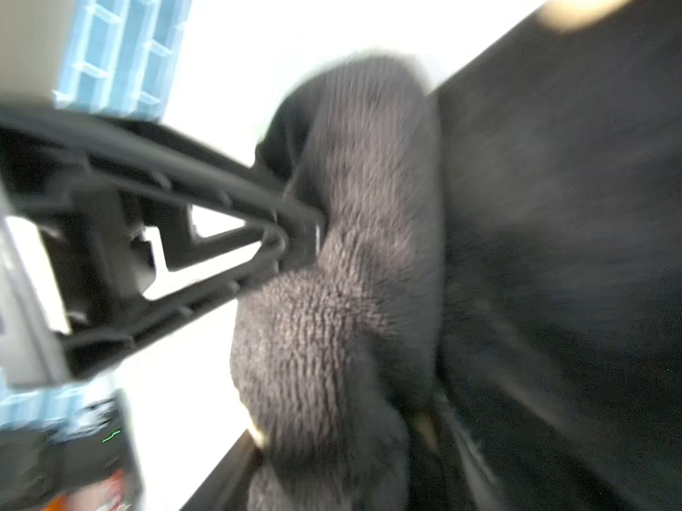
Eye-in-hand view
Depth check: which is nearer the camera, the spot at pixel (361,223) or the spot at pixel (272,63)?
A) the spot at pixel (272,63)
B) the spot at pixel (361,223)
B
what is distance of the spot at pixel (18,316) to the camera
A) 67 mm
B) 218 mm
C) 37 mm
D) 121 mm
A
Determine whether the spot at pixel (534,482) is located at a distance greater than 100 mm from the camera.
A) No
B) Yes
A
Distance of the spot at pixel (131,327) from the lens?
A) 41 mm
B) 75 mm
B
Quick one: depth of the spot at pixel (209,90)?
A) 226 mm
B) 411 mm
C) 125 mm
B
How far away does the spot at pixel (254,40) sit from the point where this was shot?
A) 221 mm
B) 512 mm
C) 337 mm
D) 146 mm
C
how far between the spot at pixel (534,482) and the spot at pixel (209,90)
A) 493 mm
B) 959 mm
A
